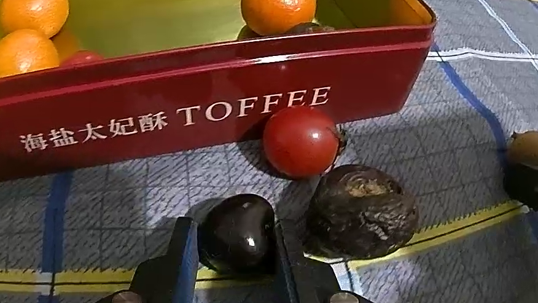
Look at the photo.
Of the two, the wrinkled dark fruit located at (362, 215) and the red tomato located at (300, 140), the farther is the red tomato.
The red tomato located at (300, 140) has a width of 28 mm.
